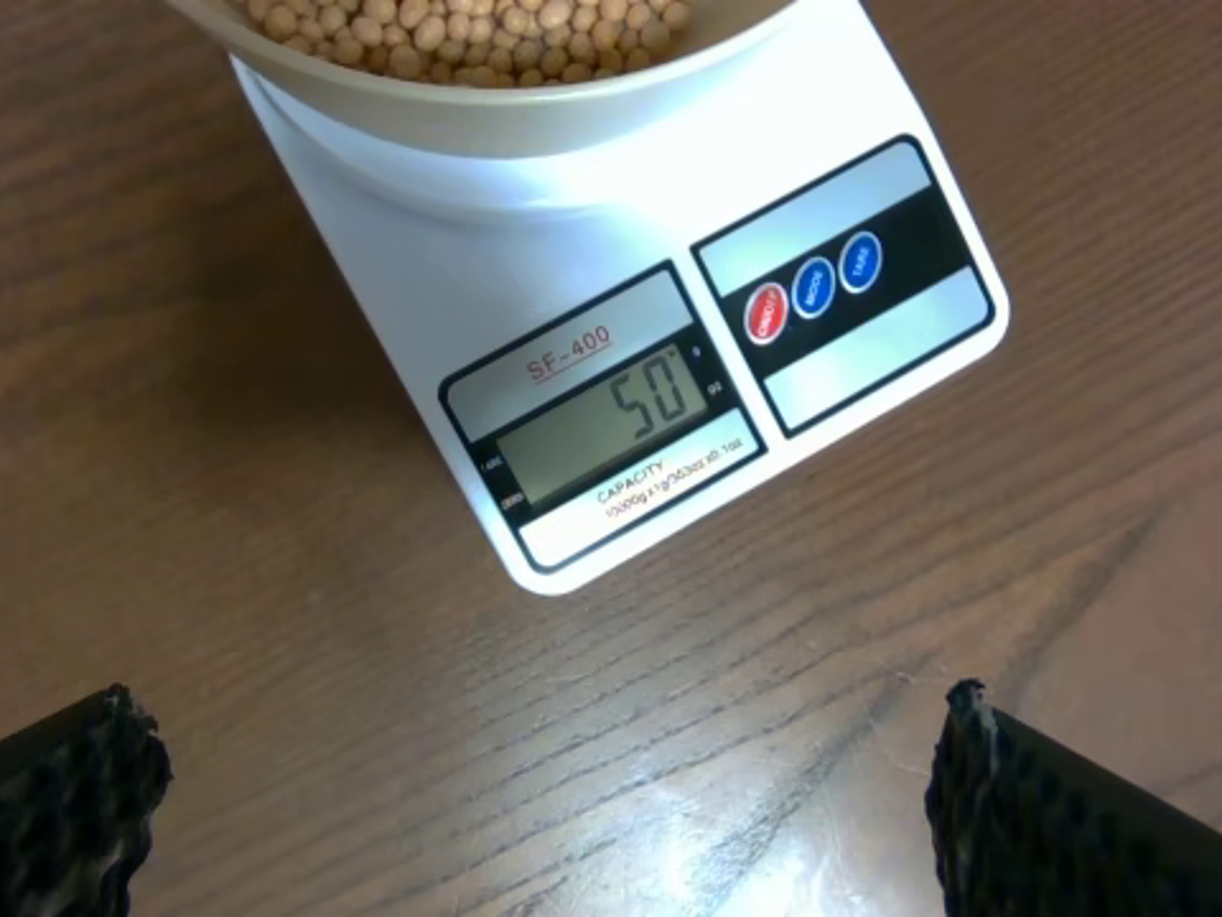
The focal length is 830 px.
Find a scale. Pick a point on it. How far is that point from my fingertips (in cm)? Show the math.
Where the fingertips would meet: at (545, 752), depth ~ 9.5 cm
Scale: at (663, 301), depth ~ 21.3 cm
Forward = object depth - fingertip depth = 21.3 - 9.5 = 11.8 cm
Right of the fingertips ~ 2.9 cm
Down from the fingertips ~ -7.4 cm
Distance = sqrt(forward**2 + right**2 + down**2) = sqrt(11.8**2 + 2.9**2 + (-7.4)**2) = 14.2 cm
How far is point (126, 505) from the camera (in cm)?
21.1
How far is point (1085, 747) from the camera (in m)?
0.224
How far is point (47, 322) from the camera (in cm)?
21.0
